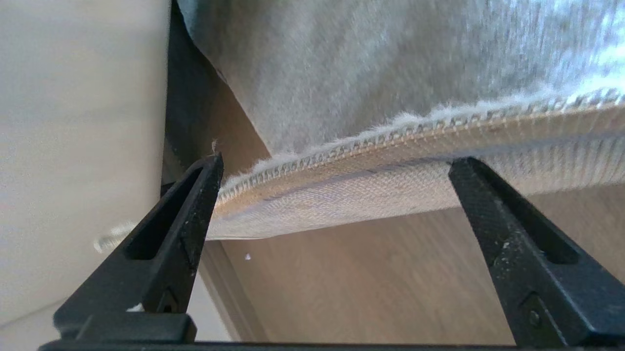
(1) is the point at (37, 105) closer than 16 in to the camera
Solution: yes
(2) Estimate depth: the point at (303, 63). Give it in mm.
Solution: Roughly 341 mm from the viewpoint.
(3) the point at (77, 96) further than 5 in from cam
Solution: yes
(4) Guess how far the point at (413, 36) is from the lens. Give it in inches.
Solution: 9.3 in.
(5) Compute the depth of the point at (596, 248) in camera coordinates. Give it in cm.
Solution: About 19.3 cm from the camera.
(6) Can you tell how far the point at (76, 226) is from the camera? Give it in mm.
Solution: Close to 413 mm.
